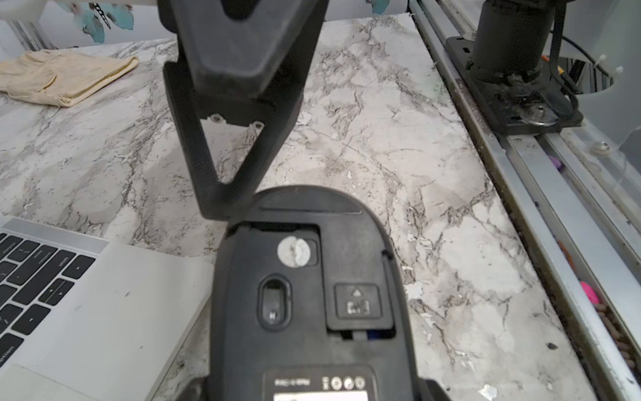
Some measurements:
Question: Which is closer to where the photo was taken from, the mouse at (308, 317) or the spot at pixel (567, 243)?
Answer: The mouse at (308, 317)

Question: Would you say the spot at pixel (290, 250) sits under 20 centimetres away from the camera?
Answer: Yep

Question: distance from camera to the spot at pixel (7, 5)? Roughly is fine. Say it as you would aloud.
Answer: Eleven centimetres

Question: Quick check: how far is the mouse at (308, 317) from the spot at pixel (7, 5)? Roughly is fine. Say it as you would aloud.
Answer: Fourteen centimetres

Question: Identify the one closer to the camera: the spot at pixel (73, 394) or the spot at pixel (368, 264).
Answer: The spot at pixel (368, 264)

